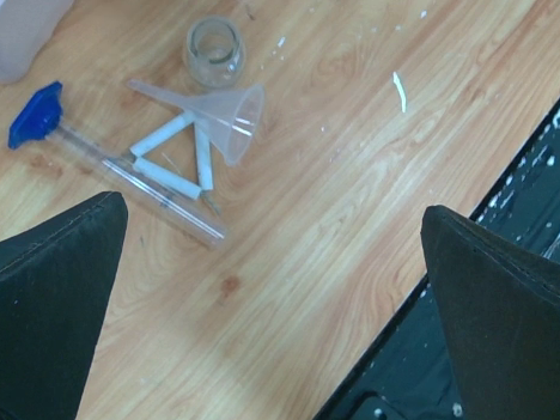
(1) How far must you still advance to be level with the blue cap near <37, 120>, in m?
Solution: 0.158 m
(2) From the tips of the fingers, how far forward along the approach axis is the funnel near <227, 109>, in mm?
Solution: 184 mm
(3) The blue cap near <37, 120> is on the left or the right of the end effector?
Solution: left
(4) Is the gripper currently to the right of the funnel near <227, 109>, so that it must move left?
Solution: yes
